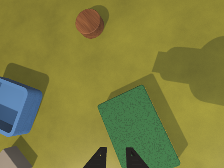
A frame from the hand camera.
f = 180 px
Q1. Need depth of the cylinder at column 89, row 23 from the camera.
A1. 281 mm

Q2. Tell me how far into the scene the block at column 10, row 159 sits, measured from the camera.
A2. 277 mm

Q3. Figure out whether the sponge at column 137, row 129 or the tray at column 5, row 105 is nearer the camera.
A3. the sponge

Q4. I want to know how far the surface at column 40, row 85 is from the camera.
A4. 313 mm

